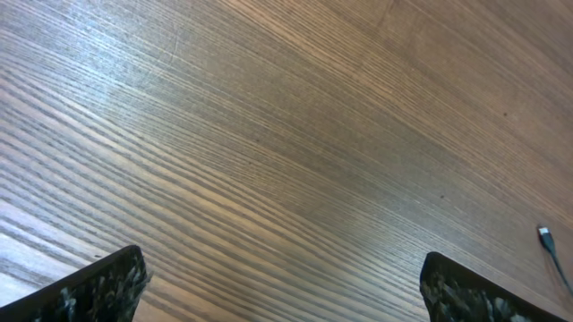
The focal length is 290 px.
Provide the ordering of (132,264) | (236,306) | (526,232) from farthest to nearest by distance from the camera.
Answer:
(526,232) → (236,306) → (132,264)

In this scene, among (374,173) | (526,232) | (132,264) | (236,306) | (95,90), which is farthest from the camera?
(526,232)

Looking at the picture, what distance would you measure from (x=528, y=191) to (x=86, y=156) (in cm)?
41.9

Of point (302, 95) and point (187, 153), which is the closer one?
point (187, 153)

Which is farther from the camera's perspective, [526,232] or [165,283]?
[526,232]

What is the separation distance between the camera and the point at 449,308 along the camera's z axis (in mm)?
81

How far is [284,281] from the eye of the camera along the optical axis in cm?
24.2

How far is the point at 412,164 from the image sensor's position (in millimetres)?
273

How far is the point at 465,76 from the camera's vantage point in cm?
28.9

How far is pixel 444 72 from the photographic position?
0.927 ft

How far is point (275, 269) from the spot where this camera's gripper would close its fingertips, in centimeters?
15.5

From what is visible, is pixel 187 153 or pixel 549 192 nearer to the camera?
pixel 187 153

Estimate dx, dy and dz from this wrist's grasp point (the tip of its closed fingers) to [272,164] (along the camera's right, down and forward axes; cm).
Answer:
(-1.1, -3.2, 14.4)

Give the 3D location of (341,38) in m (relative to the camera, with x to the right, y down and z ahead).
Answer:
(0.048, -0.109, 0.254)

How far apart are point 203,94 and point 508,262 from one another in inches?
13.67

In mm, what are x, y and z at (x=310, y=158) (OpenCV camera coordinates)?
(20, -3, 247)

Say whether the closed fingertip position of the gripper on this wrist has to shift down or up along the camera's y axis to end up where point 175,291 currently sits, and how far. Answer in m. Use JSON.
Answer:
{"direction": "down", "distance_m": 0.065}

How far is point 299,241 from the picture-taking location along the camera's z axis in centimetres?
24.5

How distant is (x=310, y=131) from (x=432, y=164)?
12.8 centimetres

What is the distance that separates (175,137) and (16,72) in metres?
0.110

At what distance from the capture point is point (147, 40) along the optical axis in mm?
214

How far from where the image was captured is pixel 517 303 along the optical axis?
62 mm

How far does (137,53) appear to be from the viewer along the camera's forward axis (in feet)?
0.697

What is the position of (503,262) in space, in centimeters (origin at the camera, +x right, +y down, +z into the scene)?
(22.8, 10.6, 30.2)

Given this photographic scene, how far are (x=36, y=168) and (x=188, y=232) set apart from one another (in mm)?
111

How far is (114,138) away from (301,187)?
147mm

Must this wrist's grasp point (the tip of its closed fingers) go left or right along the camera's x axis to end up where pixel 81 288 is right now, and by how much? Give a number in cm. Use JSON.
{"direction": "left", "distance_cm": 4.7}
